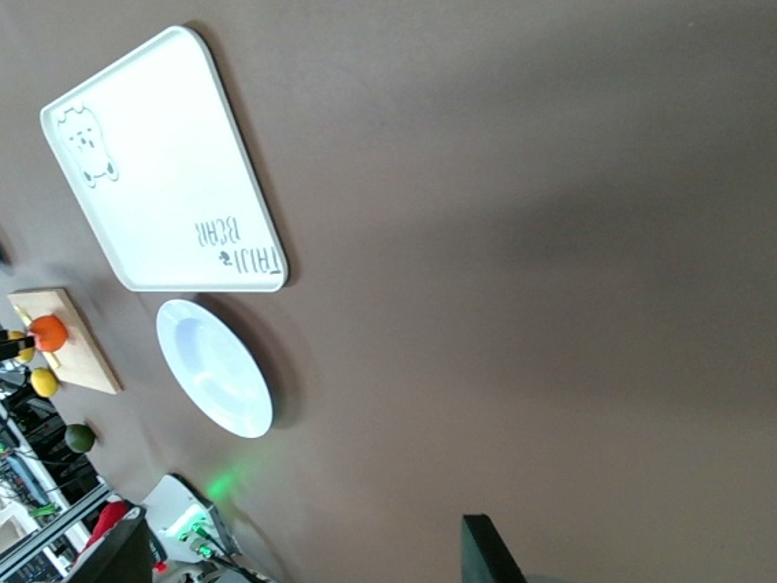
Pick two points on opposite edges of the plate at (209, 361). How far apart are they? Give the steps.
Physical size ~ 21.5 cm
Opposite edges: (164, 306), (265, 432)
Size in the image = sqrt((265 - 164)**2 + (432 - 306)**2) = 161 px
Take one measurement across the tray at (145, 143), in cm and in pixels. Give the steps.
Physical size ~ 26.8 cm
Opposite edges: (116, 64), (200, 291)
Size in the image = sqrt((200 - 116)**2 + (291 - 64)**2) = 242 px
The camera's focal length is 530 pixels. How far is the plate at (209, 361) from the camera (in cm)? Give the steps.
Distance from the camera = focal length * physical size / size in the image = 530 * 21.5 / 161 = 70.8 cm
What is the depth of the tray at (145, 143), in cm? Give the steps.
Distance from the camera = focal length * physical size / size in the image = 530 * 26.8 / 242 = 58.7 cm
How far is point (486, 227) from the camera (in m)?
0.390
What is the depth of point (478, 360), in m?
0.457
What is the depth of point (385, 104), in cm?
39.1
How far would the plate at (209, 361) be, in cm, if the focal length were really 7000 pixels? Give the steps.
Distance from the camera = focal length * physical size / size in the image = 7000 * 21.5 / 161 = 934.8 cm
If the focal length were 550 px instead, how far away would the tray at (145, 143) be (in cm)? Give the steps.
Distance from the camera = focal length * physical size / size in the image = 550 * 26.8 / 242 = 60.9 cm
